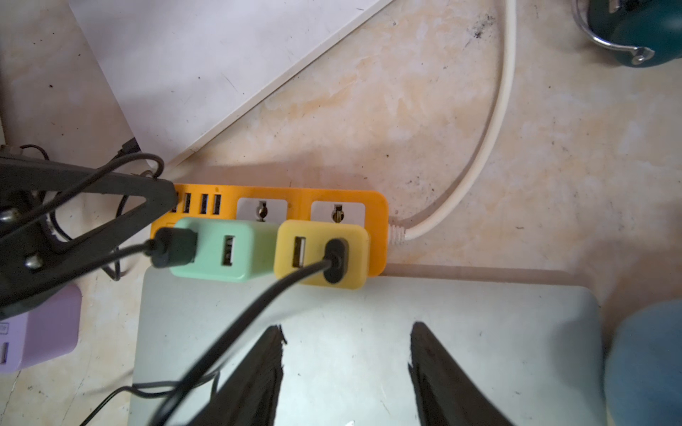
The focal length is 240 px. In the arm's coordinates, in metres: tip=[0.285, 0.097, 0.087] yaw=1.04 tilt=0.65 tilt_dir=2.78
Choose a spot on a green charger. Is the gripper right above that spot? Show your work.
Green charger: at (221, 250)
Going straight down, the gripper lands at: (356, 310)
Offset right in the image: about -0.056 m
Offset up in the image: about 0.034 m
Image right, in the arm's axes = (cos(yaw), sin(yaw)) = (cos(1.04), sin(1.04)) = (0.506, 0.862)
Image up, in the arm's axes = (-sin(yaw), cos(yaw)) = (-0.862, 0.506)
Move = offset right * image right + offset up * image up = -0.056 * (0.506, 0.862) + 0.034 * (-0.862, 0.506) = (-0.058, -0.031) m
New position = tip + move = (0.285, 0.097) + (-0.058, -0.031) = (0.227, 0.066) m
Length of the move = sqrt((-0.058)^2 + (-0.031)^2) = 0.066 m
Lined up (within 0.02 m)? 0.066 >= 0.02, so no
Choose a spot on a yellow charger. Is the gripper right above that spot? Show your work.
Yellow charger: at (314, 243)
Going straight down, the gripper lands at: (356, 310)
Offset right in the image: about -0.014 m
Offset up in the image: about 0.038 m
Image right, in the arm's axes = (cos(yaw), sin(yaw)) = (cos(1.04), sin(1.04)) = (0.506, 0.862)
Image up, in the arm's axes = (-sin(yaw), cos(yaw)) = (-0.862, 0.506)
Move = offset right * image right + offset up * image up = -0.014 * (0.506, 0.862) + 0.038 * (-0.862, 0.506) = (-0.040, 0.007) m
New position = tip + move = (0.285, 0.097) + (-0.040, 0.007) = (0.245, 0.104) m
Length of the move = sqrt((-0.040)^2 + 0.007^2) = 0.041 m
Lined up (within 0.02 m)? 0.041 >= 0.02, so no
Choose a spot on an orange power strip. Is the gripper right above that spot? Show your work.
Orange power strip: at (306, 196)
Going straight down, the gripper lands at: (356, 310)
Offset right in the image: about -0.031 m
Offset up in the image: about 0.068 m
Image right, in the arm's axes = (cos(yaw), sin(yaw)) = (cos(1.04), sin(1.04)) = (0.506, 0.862)
Image up, in the arm's axes = (-sin(yaw), cos(yaw)) = (-0.862, 0.506)
Move = offset right * image right + offset up * image up = -0.031 * (0.506, 0.862) + 0.068 * (-0.862, 0.506) = (-0.074, 0.008) m
New position = tip + move = (0.285, 0.097) + (-0.074, 0.008) = (0.211, 0.105) m
Length of the move = sqrt((-0.074)^2 + 0.008^2) = 0.074 m
Lined up (within 0.02 m)? 0.074 >= 0.02, so no
